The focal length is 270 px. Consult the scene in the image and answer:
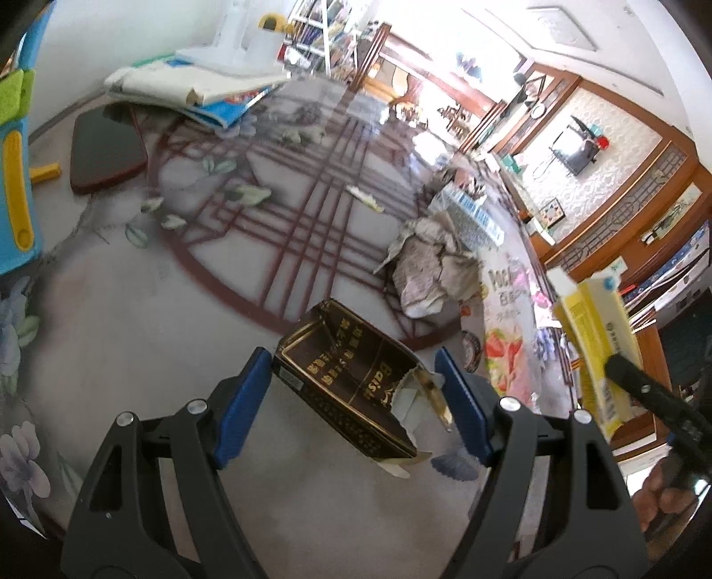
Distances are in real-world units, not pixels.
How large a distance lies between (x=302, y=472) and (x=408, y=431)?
0.238 ft

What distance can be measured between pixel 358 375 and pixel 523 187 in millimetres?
3761

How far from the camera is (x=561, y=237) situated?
7.375 feet

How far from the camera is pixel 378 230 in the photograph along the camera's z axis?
0.278 metres

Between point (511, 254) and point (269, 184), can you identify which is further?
point (511, 254)

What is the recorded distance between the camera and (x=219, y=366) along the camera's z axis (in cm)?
14.0

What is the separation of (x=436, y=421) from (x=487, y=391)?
127 millimetres

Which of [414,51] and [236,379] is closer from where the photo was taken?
[236,379]

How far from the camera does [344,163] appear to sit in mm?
327

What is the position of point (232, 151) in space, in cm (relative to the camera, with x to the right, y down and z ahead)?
(-12.8, -13.4, 24.6)

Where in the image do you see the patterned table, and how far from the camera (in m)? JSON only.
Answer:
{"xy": [133, 321], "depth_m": 0.125}

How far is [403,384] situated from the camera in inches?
4.58

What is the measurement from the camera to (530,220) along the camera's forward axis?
2426mm

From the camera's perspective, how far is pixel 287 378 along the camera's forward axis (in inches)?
4.43

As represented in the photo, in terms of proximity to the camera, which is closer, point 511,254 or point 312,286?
point 312,286

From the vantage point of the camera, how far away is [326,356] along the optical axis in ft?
0.395

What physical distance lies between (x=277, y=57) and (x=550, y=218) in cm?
313.5

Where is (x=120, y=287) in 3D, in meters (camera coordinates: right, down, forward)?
(-0.151, 0.005, 0.129)
